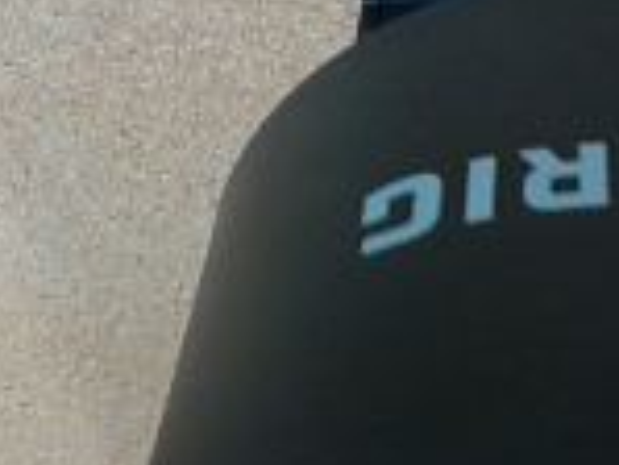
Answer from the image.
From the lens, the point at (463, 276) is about 4.6 in away.
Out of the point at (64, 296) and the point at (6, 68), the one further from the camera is the point at (64, 296).
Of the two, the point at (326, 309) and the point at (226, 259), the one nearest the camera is the point at (326, 309).
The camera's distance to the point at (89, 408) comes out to 21.3 in.
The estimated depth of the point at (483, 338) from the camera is 4.4 in.
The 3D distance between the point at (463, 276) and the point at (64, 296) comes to 15.5 in.
